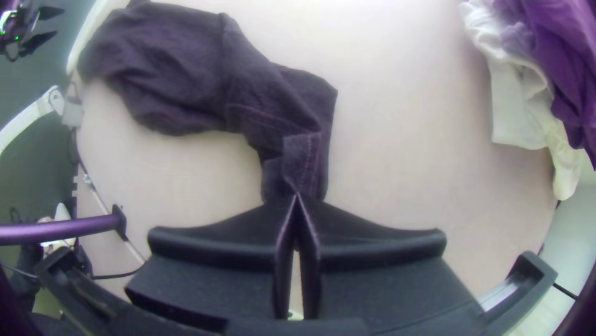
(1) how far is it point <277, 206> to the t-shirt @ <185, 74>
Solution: 22 cm
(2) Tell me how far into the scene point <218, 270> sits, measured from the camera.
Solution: 4 cm
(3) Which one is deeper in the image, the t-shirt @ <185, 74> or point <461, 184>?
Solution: the t-shirt @ <185, 74>
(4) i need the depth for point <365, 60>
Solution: 19 cm
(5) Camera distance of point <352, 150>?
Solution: 19 cm
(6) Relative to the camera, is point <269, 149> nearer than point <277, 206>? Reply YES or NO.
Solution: NO
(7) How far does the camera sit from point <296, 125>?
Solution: 18 cm
